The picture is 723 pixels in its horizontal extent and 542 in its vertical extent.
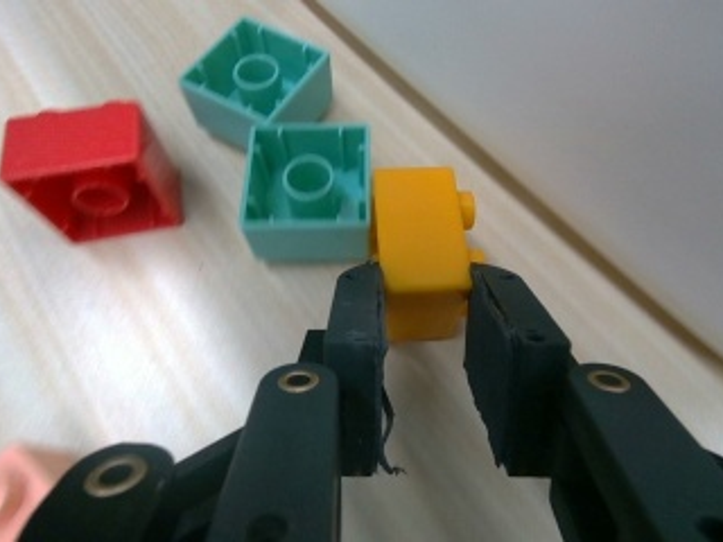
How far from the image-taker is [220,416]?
0.401 ft

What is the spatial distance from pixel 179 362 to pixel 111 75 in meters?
0.108

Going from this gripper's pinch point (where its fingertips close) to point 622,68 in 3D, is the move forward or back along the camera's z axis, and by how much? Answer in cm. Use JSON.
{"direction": "back", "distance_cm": 2.4}

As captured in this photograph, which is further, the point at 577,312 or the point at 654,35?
the point at 577,312

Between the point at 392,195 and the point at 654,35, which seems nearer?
the point at 654,35

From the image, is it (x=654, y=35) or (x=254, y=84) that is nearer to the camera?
(x=654, y=35)

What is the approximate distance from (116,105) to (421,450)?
0.114 meters

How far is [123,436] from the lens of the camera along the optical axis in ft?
0.396

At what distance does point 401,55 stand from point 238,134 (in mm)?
54

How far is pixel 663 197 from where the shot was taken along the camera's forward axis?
0.098m

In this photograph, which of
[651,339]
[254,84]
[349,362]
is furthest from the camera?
[254,84]

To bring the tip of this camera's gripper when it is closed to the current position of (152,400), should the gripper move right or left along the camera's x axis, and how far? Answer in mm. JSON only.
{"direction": "left", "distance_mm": 66}

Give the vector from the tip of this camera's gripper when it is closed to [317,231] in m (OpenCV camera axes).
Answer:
(-0.024, -0.016, 0.009)

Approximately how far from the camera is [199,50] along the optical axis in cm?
17.6

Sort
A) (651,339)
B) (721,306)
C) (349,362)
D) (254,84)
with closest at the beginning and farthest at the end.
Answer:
(349,362) → (721,306) → (651,339) → (254,84)

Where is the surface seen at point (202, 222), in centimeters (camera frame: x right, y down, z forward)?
(-4.6, -1.4, 14.6)

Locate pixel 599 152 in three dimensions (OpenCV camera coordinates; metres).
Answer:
(0.052, -0.026, 0.105)

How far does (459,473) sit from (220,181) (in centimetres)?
10.7

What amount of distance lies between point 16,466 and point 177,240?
66mm

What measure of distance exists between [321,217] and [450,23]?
0.058 metres

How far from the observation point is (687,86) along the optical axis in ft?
0.262

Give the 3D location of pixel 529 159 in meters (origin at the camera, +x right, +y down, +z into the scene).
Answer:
(0.044, -0.029, 0.126)

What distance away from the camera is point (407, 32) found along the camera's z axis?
5.40 inches

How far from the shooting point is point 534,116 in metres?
0.115

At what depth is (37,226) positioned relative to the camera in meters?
0.146

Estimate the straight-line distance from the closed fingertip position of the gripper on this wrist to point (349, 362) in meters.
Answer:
0.042

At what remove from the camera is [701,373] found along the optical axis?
4.87 inches
